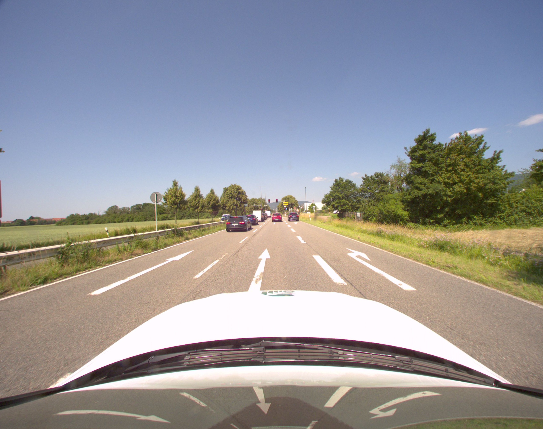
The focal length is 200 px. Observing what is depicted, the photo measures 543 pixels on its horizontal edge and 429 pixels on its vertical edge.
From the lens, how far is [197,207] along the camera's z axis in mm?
53923

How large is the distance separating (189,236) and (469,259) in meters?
13.5

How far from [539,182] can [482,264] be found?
100 feet

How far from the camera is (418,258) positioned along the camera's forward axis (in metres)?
6.30

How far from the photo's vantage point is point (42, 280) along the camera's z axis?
4779mm

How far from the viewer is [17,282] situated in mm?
4473

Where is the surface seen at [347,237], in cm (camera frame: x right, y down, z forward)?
(436, 143, 1223)

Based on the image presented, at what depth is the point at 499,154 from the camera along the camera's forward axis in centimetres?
2057

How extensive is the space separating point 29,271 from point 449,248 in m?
12.7

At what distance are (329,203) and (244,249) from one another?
3891cm

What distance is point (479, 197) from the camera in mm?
21208

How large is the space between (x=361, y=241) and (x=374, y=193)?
127 ft

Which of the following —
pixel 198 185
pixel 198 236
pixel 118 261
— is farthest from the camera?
pixel 198 185

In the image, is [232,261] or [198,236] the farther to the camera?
[198,236]

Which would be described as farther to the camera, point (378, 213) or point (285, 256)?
point (378, 213)

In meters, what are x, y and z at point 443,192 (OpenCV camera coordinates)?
(16.79, -2.07, 20.30)

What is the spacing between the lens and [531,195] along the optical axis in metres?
21.7

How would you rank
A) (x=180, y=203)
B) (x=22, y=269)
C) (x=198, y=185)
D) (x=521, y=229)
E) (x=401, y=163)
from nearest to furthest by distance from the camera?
(x=22, y=269), (x=521, y=229), (x=401, y=163), (x=180, y=203), (x=198, y=185)

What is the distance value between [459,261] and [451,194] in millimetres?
19810

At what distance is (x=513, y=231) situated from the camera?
19.0 m

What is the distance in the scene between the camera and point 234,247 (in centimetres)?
944

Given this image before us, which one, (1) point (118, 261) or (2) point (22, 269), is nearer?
(2) point (22, 269)

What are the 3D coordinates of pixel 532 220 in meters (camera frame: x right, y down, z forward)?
(26.71, 0.77, 21.13)
